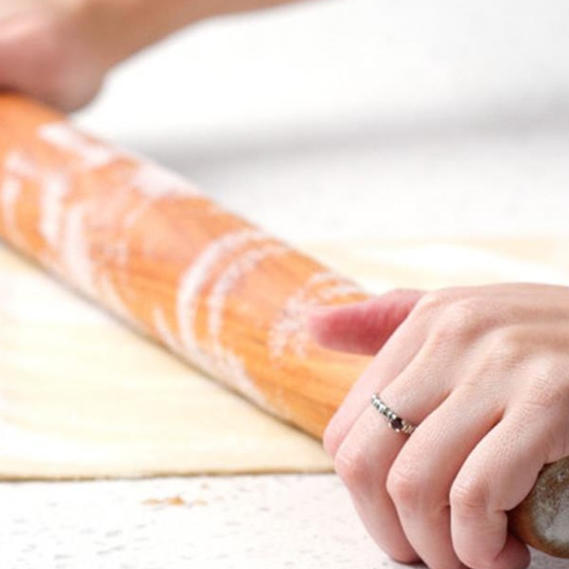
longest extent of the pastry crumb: 2 centimeters
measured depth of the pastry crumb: 91 centimeters
